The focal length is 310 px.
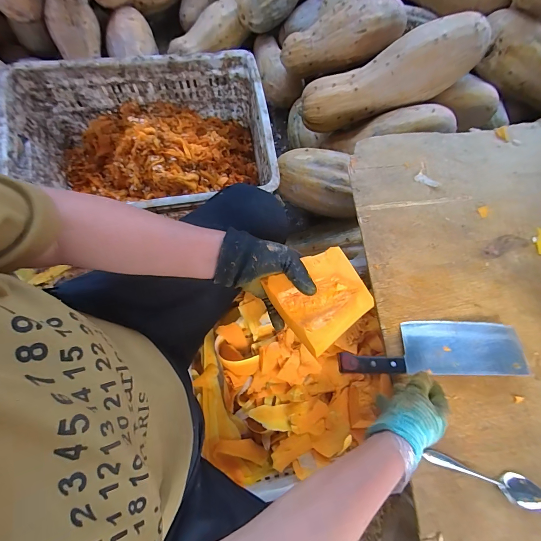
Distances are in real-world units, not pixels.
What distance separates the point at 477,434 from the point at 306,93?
28.23 inches

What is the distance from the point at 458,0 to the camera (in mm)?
723

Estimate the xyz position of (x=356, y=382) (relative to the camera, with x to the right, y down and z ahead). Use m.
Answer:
(0.153, 0.198, 0.530)

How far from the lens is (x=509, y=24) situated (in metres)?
0.674

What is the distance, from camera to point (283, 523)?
25.5cm

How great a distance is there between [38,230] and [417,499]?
544mm

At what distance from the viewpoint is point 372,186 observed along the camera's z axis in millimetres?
546

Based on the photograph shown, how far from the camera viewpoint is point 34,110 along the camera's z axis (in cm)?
70.1

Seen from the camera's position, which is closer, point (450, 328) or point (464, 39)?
point (450, 328)

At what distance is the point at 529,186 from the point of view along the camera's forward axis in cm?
53.3

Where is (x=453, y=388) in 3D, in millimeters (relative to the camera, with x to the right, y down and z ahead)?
(273, 176, 437)

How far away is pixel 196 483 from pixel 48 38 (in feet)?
3.545

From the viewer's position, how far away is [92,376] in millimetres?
221

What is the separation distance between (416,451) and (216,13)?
111.9 centimetres

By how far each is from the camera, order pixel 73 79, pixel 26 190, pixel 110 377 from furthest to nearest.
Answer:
pixel 73 79, pixel 26 190, pixel 110 377

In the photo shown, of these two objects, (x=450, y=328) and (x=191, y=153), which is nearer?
(x=450, y=328)

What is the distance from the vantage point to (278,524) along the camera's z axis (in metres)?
0.255

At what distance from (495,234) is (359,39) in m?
0.532

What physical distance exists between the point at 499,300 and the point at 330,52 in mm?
657

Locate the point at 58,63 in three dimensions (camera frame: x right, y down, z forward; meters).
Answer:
(-0.410, -0.401, 0.638)

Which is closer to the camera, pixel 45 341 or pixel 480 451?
pixel 45 341

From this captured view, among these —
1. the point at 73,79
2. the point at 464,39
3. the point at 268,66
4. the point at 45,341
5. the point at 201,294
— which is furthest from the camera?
the point at 268,66

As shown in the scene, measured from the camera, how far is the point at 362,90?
0.653 m
